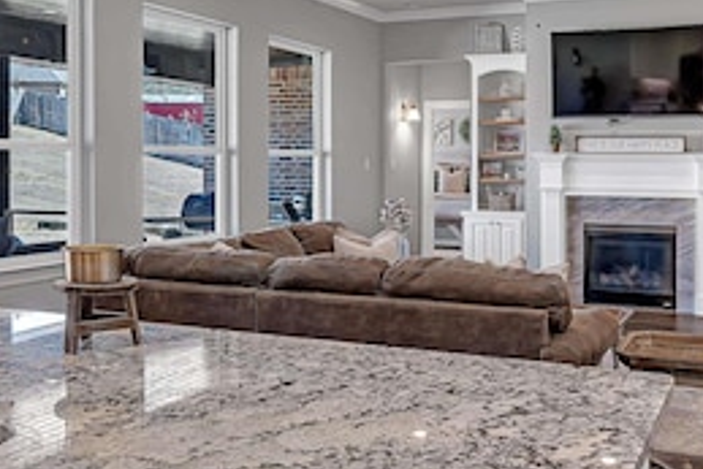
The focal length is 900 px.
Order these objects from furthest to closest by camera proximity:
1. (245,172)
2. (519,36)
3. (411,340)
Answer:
(519,36) → (245,172) → (411,340)

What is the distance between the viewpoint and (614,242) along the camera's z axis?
7.98 metres

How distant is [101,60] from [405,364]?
14.9 feet

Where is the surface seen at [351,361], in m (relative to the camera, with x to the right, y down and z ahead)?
(0.00, 0.26, 1.85)

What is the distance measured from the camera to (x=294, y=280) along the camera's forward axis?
3758 mm

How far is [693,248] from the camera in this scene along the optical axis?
25.1 ft

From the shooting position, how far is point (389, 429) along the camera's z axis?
1.38 meters

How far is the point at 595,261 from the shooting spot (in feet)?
26.4

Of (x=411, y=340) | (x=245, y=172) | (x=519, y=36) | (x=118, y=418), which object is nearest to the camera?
(x=118, y=418)

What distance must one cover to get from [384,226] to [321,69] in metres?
1.84

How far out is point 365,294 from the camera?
11.9ft

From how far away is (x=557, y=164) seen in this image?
26.3 ft

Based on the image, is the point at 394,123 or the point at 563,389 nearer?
the point at 563,389

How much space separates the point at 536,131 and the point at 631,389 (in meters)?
6.85

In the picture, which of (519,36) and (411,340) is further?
(519,36)

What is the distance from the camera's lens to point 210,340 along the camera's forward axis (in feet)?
6.80

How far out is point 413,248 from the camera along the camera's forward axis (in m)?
10.1

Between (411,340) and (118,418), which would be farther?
(411,340)

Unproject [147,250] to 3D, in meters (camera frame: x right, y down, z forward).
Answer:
(-0.92, 0.07, 4.13)

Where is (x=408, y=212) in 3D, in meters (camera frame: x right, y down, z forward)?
(0.63, -0.24, 9.67)

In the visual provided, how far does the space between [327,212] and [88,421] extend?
7.27m

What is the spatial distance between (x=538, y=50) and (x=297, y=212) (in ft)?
9.00

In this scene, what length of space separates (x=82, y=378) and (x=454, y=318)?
194cm
